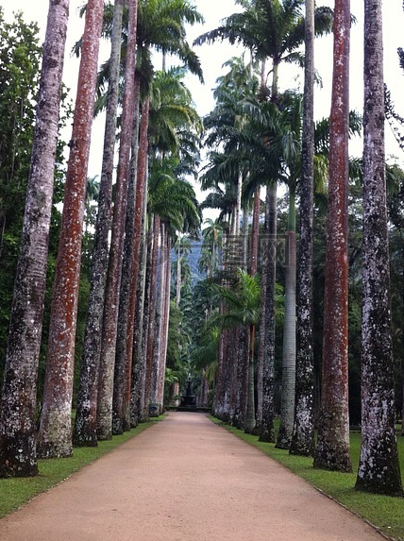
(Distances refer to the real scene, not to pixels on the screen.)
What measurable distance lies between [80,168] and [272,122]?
10.1 metres

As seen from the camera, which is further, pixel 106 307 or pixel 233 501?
pixel 106 307

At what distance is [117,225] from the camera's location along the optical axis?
19.7 m

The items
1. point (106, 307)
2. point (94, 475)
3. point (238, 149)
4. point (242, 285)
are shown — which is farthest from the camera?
point (242, 285)

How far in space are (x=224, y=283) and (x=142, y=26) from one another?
1798cm

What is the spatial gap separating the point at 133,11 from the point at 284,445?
15.0 metres

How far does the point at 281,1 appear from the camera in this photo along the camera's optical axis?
906 inches

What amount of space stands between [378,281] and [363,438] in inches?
96.1

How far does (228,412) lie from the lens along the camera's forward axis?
3849 cm

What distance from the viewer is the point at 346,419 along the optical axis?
1275cm

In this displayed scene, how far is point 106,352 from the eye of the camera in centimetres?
1914

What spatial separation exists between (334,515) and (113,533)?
295 cm

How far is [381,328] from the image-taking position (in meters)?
9.82

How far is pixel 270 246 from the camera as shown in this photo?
23.2 metres

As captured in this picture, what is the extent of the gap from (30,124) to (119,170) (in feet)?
12.7

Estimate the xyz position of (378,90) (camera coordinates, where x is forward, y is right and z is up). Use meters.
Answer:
(10.56, 2.99, 3.05)

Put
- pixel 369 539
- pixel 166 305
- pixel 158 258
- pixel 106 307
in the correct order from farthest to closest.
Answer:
pixel 166 305, pixel 158 258, pixel 106 307, pixel 369 539

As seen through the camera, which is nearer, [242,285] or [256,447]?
[256,447]

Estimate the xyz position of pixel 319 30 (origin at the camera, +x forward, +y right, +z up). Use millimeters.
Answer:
(23128, 4363, 8901)

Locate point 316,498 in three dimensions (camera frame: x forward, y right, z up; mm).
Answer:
(9266, 1667, -3302)

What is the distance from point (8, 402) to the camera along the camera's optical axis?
383 inches

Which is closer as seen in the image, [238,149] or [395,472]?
[395,472]

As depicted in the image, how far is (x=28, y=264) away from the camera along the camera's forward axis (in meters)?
10.2
